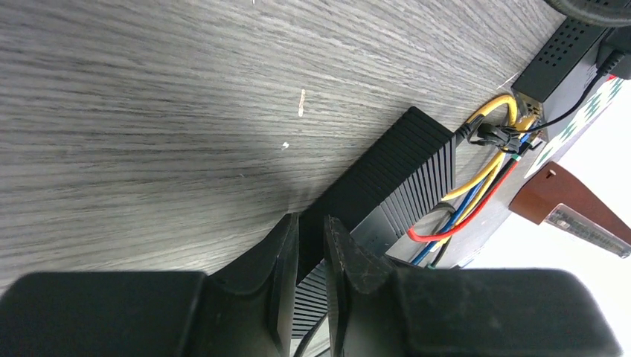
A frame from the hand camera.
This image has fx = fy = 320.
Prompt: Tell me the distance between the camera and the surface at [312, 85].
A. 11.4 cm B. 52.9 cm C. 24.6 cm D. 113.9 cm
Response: A

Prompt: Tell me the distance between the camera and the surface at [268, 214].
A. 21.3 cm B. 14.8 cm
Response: B

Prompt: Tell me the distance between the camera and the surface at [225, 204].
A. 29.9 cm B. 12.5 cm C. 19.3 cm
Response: B

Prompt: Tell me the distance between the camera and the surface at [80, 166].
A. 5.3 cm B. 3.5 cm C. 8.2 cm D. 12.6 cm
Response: C

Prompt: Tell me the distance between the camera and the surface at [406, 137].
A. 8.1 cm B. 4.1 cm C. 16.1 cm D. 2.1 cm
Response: C

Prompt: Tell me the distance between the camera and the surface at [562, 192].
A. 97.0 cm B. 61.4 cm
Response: B

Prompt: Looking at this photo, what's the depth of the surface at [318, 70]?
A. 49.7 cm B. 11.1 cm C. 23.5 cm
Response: B

